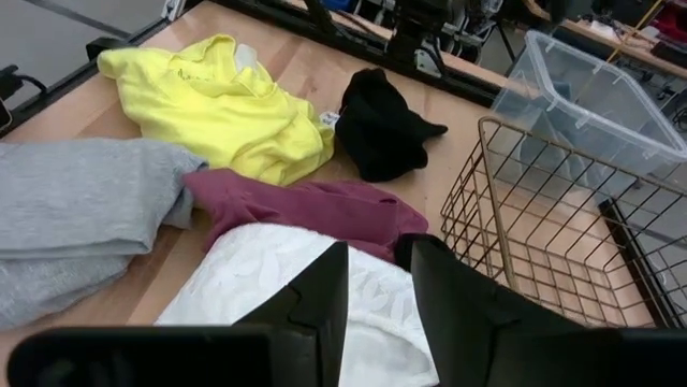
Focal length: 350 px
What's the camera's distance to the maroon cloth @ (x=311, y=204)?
Approximately 30.4 cm.

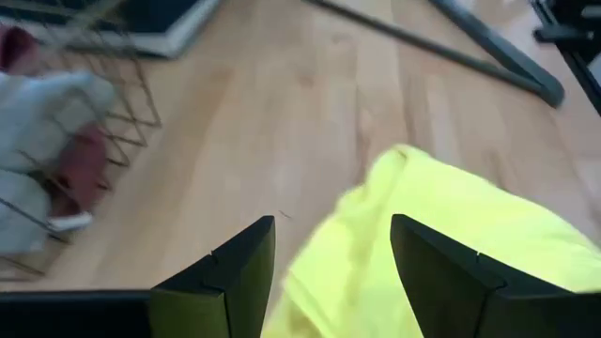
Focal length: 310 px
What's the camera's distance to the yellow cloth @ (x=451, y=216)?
Approximately 17.6 cm.

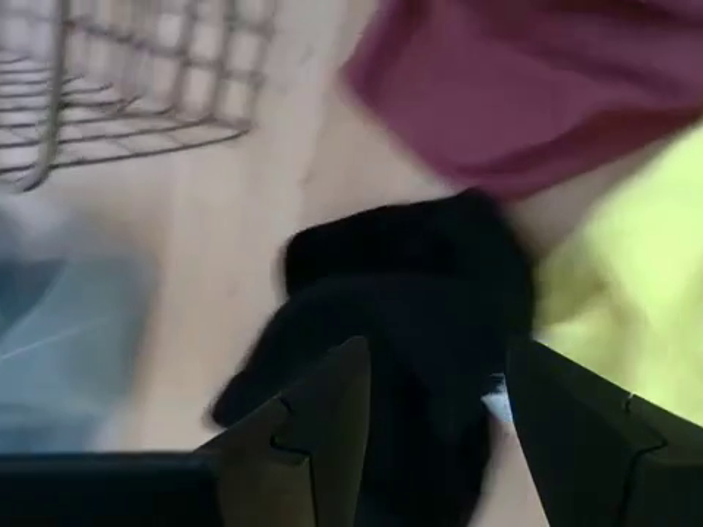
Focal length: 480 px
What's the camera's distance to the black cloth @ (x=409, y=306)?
Approximately 20.8 cm.

